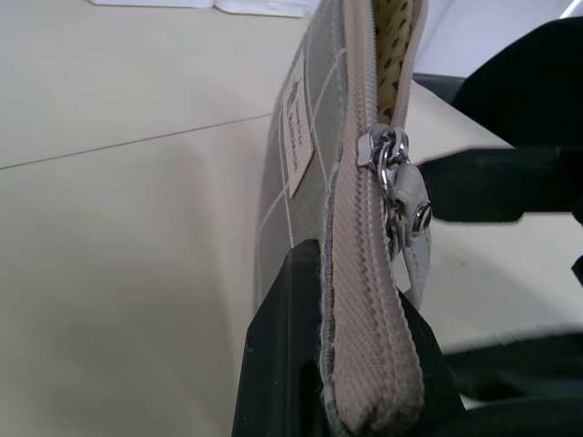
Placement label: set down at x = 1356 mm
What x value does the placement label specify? The placement label specifies an x value of 1356 mm.
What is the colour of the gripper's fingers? Black
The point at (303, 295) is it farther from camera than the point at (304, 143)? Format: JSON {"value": false}
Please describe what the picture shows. A black gripper is positioned around a partly open fabric pouch with a metal zipper pull, above a pale surface.
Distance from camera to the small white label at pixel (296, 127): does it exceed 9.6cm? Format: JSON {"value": true}
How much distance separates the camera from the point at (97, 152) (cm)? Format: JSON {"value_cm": 22.7}
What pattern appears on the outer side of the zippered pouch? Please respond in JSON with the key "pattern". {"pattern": "grid of pale lines"}
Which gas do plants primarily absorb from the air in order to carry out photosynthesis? Plants primarily absorb carbon dioxide to carry out photosynthesis.
